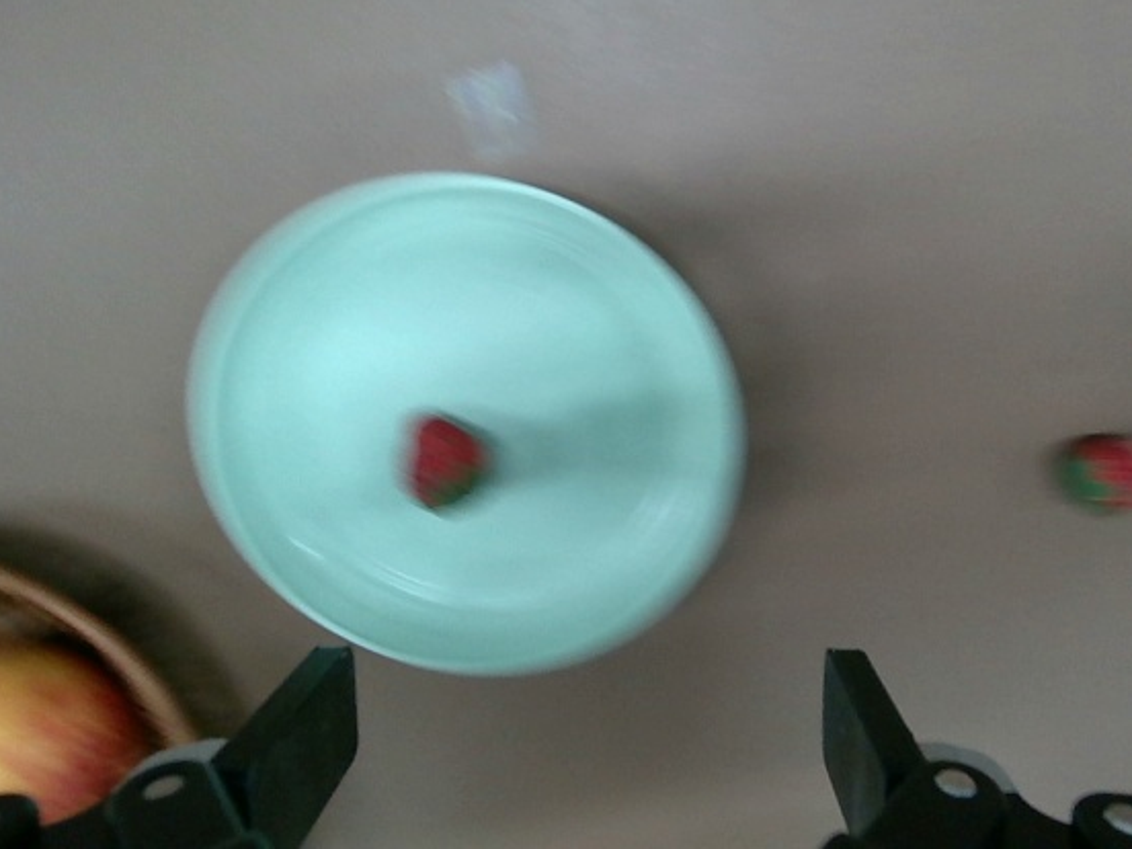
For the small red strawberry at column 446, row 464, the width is 29 mm.
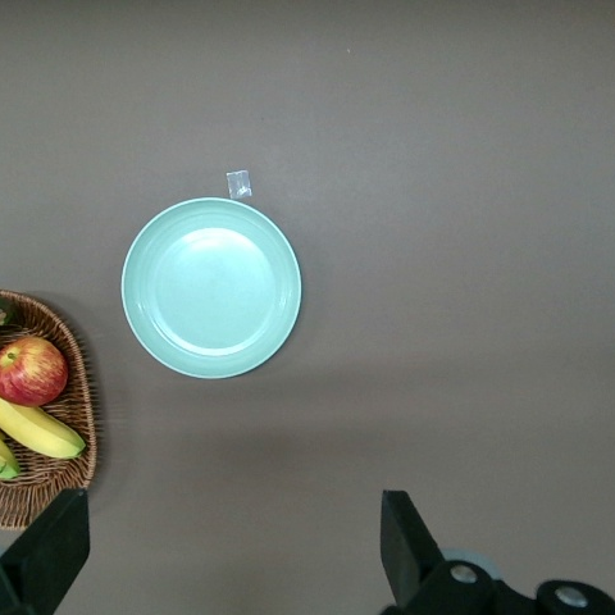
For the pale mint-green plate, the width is 197 mm.
